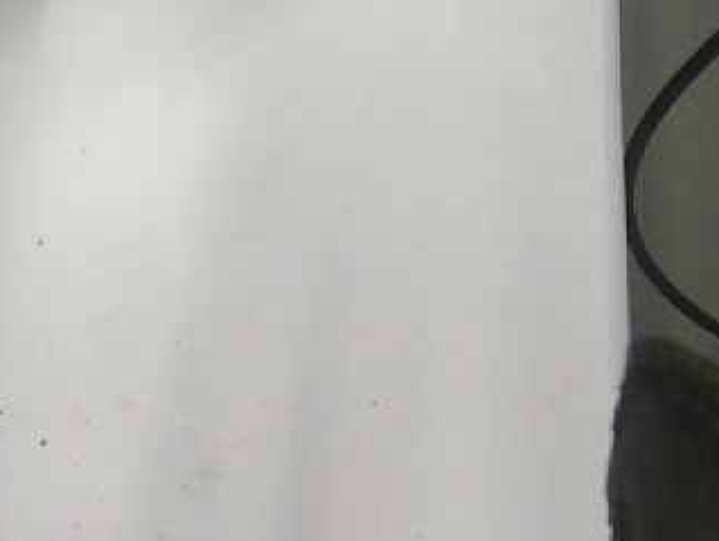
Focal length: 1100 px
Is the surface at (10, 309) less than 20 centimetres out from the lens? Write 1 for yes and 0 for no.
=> 0
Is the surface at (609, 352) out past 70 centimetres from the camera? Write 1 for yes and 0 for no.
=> 0
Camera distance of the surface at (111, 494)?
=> 27.8 centimetres.
